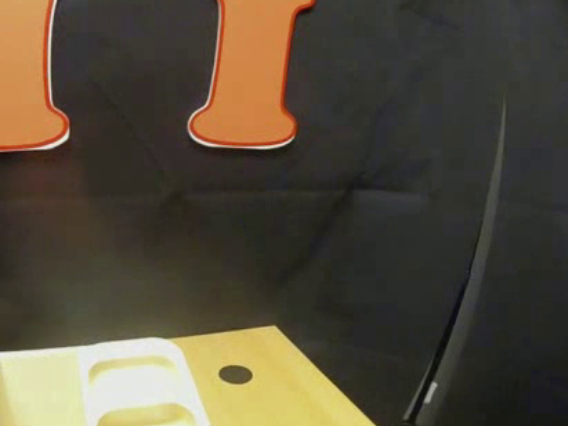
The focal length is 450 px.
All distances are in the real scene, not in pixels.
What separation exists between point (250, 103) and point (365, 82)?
0.659 feet

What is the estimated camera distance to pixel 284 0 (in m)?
0.572

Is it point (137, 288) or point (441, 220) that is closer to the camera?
point (137, 288)

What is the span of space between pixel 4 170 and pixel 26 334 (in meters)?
0.303

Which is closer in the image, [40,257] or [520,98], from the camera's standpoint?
[40,257]

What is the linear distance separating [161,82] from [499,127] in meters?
0.676

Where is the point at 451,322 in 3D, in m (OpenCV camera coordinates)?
(0.414, 0.276, 0.986)

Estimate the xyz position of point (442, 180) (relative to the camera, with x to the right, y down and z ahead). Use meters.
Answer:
(0.309, -0.079, 0.817)

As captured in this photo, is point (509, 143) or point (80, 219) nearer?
point (80, 219)

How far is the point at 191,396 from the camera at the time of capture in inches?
14.22

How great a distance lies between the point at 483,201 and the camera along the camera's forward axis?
89.5 centimetres

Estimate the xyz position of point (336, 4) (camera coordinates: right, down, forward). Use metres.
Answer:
(0.099, -0.363, 0.611)

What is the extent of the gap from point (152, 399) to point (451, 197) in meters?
0.707

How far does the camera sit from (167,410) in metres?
0.346

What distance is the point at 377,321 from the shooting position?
35.15 inches

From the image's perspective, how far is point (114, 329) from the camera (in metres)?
0.652

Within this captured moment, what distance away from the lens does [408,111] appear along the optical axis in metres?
0.730

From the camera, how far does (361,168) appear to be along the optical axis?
2.395 ft

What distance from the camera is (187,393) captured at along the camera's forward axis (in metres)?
0.365

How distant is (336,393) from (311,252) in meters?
0.268

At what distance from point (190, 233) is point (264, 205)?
0.124 meters
